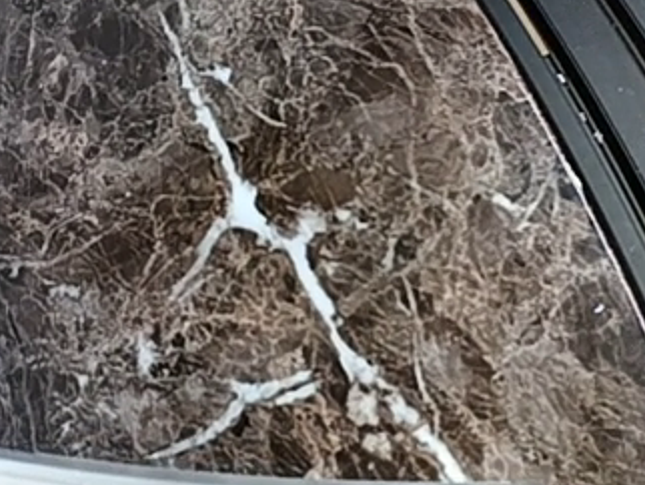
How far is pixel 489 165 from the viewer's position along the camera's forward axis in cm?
23.1

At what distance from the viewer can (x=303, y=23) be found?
0.26 meters

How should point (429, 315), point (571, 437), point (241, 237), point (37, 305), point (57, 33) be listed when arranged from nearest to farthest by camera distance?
point (571, 437), point (429, 315), point (241, 237), point (37, 305), point (57, 33)

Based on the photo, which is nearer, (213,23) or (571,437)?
(571,437)

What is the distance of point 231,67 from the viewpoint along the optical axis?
267 mm

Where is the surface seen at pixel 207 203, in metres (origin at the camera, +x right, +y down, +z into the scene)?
(-0.044, -0.015, 0.258)

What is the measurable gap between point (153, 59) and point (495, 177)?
151 millimetres

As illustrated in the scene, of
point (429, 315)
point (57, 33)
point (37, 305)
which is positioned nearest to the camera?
point (429, 315)

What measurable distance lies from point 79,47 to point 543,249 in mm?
219

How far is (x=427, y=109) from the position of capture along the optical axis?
24.1 cm

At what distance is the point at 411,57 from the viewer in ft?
0.81

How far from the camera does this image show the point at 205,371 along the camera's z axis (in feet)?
0.80

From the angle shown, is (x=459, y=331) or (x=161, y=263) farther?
(x=161, y=263)

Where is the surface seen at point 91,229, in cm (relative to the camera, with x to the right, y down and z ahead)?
(-9.5, -0.5, 27.1)

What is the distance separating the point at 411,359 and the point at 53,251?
0.508 ft

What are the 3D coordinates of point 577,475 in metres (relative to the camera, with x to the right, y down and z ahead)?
(0.082, 0.075, 0.202)

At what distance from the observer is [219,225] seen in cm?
25.5

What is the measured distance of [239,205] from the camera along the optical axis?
0.833 feet

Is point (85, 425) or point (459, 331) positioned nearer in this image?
point (459, 331)

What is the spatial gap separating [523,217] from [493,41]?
0.07 metres

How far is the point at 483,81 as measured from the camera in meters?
0.24

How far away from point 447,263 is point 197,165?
0.10 m

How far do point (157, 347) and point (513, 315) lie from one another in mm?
130
